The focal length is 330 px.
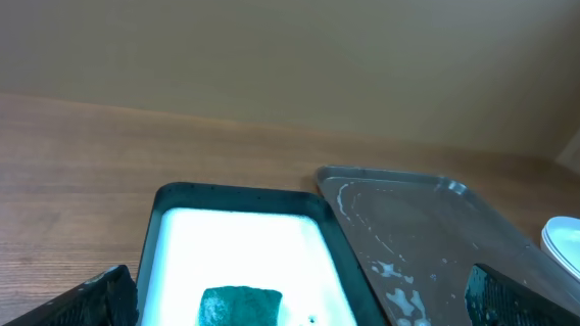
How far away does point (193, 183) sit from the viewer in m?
0.352

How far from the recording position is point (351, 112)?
674 mm

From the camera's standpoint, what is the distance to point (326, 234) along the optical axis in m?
0.377

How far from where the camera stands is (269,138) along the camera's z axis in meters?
0.586

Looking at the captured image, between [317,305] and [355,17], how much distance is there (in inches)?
18.91

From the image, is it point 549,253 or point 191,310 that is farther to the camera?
point 549,253

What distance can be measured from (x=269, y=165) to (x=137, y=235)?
0.738 feet

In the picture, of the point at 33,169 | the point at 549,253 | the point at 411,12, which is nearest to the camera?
the point at 33,169

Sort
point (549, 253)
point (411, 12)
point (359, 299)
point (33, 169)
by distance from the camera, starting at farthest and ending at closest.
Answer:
point (411, 12) → point (549, 253) → point (33, 169) → point (359, 299)

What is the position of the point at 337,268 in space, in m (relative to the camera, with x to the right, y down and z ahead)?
(0.049, 0.108, 0.337)

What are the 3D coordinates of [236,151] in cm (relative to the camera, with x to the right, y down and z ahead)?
(-8.3, -1.7, 51.9)

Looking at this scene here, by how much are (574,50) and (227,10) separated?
76.5 cm

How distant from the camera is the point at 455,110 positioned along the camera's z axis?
2.406ft

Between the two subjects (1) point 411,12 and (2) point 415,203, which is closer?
(2) point 415,203

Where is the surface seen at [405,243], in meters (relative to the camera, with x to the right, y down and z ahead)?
(0.146, 0.101, 0.409)

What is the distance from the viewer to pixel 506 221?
495 mm

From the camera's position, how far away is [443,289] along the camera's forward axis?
35.4cm

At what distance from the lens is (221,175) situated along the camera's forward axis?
0.452m

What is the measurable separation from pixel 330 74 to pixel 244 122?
0.602 ft

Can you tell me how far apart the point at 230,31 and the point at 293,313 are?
0.441 meters

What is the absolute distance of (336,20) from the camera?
1.866ft

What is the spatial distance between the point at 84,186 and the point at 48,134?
13.2 centimetres

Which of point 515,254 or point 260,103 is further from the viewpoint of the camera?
point 260,103
